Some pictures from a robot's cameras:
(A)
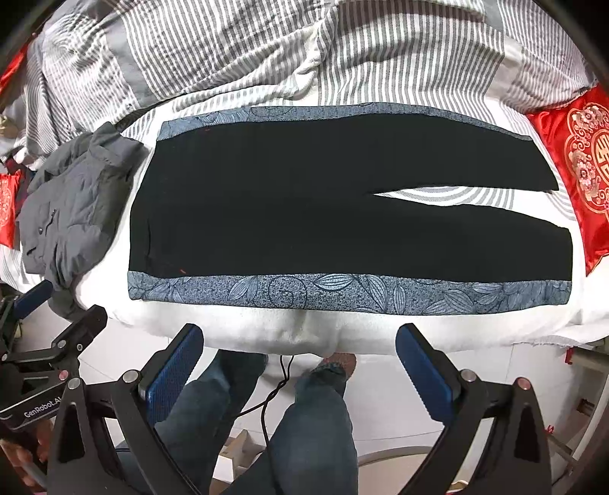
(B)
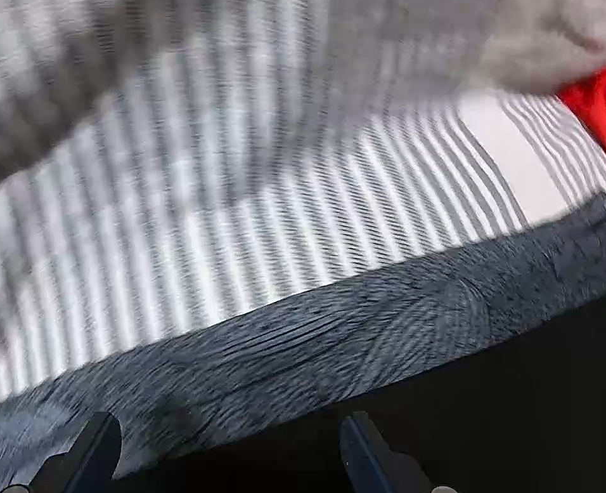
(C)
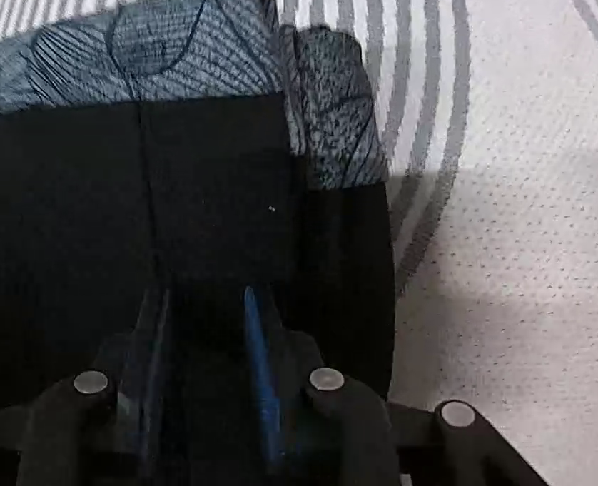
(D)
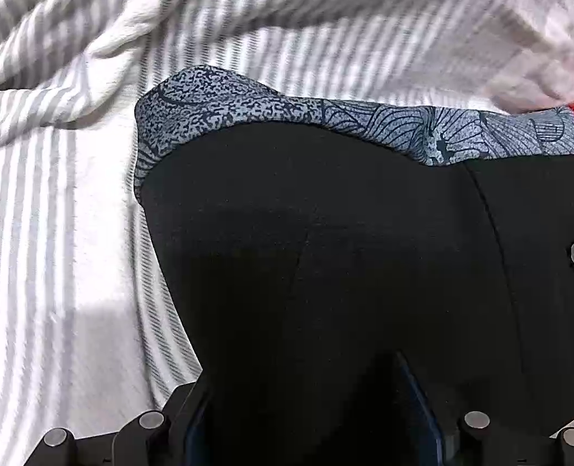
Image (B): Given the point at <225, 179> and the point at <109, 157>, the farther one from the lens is the point at <225, 179>.
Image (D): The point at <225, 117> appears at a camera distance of 5 inches.
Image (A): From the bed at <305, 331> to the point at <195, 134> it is 16 inches.
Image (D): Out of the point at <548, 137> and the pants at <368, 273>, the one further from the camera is the point at <548, 137>.
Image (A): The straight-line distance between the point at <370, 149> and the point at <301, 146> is 4 inches.
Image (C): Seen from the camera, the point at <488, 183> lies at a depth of 7 inches.
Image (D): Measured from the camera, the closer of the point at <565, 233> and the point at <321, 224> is the point at <321, 224>.
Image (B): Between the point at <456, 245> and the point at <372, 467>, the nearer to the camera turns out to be the point at <372, 467>.
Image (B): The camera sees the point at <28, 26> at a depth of 4 inches.
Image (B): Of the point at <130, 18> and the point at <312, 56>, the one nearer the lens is the point at <130, 18>.
